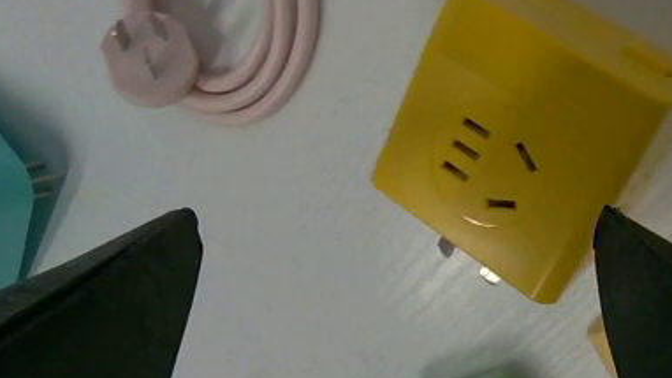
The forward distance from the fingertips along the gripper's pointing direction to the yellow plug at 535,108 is 0.026 metres.
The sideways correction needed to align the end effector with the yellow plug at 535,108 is 0.032 metres to the right.
